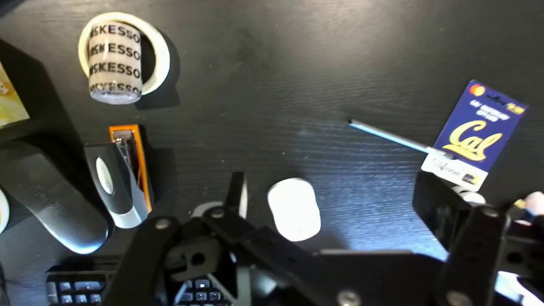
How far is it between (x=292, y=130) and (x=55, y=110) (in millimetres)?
296

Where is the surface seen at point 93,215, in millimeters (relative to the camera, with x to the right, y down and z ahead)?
(-222, 75, 384)

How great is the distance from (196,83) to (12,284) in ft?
1.313

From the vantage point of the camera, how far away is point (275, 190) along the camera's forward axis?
1.357 ft

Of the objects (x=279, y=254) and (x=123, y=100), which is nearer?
(x=279, y=254)

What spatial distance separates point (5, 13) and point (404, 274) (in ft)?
1.559

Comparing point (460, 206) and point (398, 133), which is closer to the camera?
point (460, 206)

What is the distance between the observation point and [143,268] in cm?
8.7

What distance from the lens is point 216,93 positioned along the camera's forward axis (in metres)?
0.392

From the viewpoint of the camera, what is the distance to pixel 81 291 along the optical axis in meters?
0.424

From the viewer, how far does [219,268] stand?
0.116 metres

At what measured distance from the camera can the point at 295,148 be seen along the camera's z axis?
418mm

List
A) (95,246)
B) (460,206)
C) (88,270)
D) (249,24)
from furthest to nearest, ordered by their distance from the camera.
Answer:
(88,270) → (95,246) → (249,24) → (460,206)

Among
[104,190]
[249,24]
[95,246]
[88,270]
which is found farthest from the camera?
[88,270]

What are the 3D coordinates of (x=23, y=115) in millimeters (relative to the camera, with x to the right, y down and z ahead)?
(-305, -47, 380)

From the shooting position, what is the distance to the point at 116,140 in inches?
15.04

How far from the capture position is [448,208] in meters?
0.130

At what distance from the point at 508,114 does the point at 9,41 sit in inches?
24.85

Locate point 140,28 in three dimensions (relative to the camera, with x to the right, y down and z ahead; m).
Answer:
(-0.151, -0.142, 0.353)

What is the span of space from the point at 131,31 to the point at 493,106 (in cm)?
46.1

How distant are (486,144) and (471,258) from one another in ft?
1.387

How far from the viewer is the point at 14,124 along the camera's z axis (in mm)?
388

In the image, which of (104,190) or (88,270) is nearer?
(104,190)
